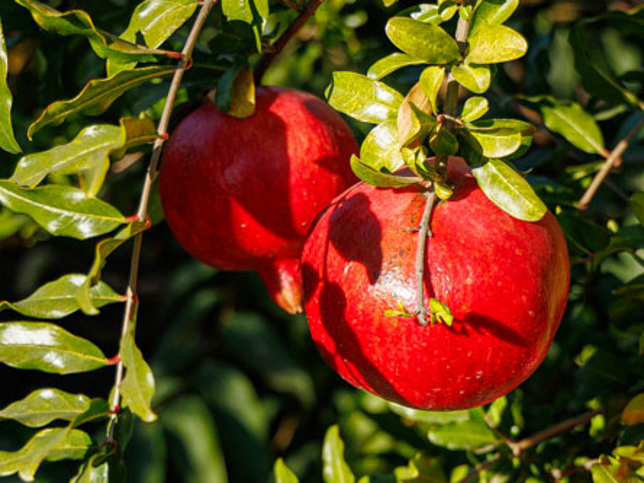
The true width of the ripe pomegranate fruit near 460,277 is 86 millimetres.
